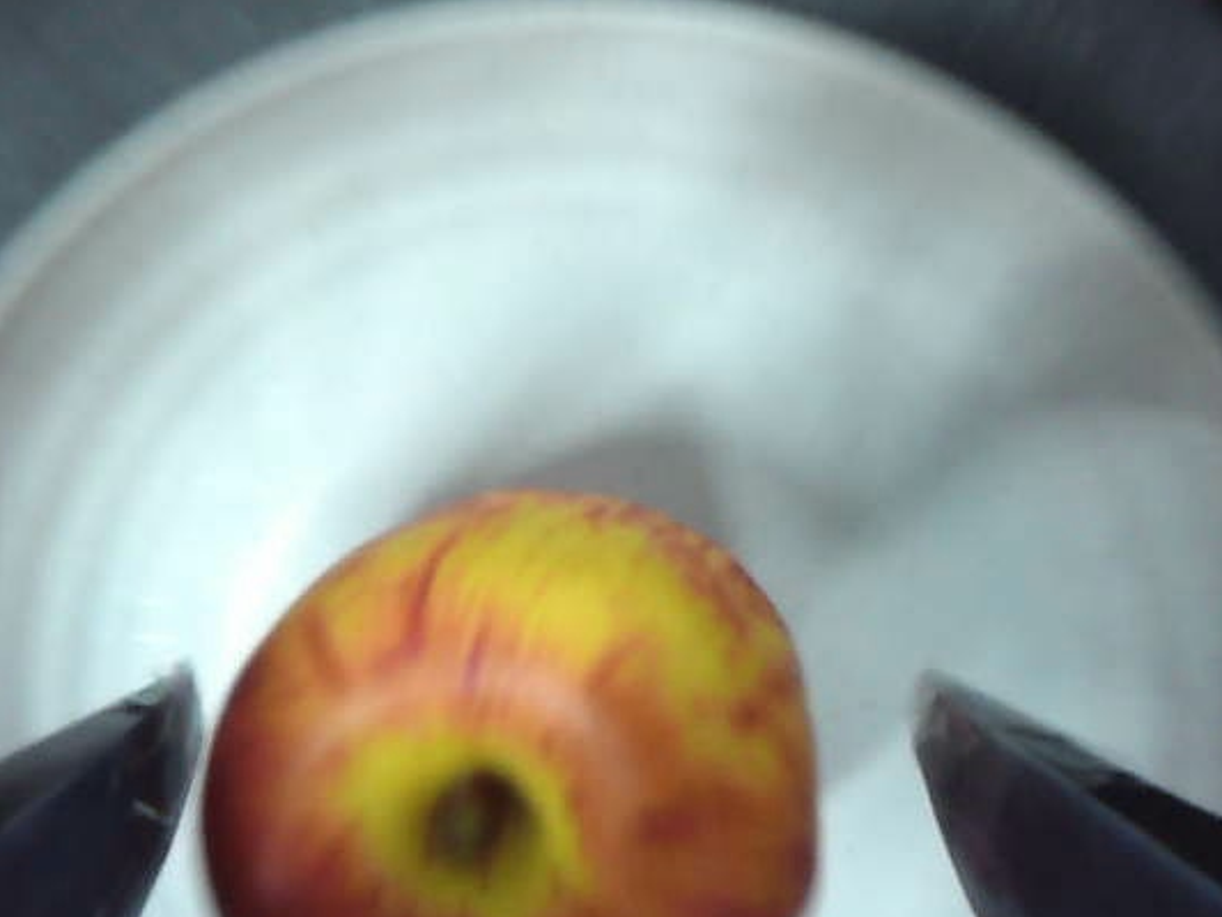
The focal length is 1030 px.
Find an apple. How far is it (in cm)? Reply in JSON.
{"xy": [513, 750], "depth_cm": 9.7}
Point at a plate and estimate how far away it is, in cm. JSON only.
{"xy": [692, 256], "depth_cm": 14.7}
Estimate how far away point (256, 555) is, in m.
0.160
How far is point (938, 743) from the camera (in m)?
0.127
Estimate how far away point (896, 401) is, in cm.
15.4
